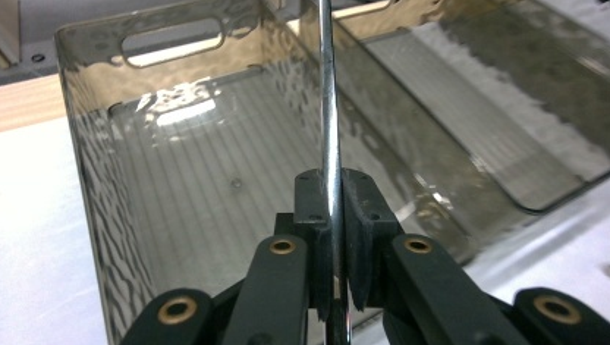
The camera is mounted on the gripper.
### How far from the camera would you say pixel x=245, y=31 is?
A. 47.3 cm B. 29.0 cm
B

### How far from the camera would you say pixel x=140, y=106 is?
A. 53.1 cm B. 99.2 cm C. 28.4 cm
C

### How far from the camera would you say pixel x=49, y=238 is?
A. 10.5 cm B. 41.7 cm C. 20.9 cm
C

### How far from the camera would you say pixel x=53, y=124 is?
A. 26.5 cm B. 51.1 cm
A

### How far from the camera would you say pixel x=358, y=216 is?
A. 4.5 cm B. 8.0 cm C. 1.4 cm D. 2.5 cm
B

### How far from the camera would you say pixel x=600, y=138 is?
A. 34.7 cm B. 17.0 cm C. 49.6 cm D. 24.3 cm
D

